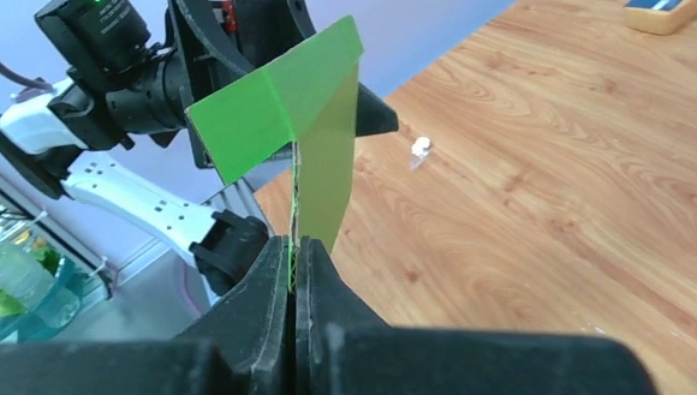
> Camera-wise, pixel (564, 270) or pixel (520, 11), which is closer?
Pixel (564, 270)
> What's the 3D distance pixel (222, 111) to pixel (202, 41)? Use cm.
17 centimetres
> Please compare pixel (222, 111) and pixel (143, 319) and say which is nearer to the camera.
Pixel (222, 111)
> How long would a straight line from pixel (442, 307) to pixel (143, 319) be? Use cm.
47 centimetres
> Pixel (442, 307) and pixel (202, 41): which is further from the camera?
Pixel (442, 307)
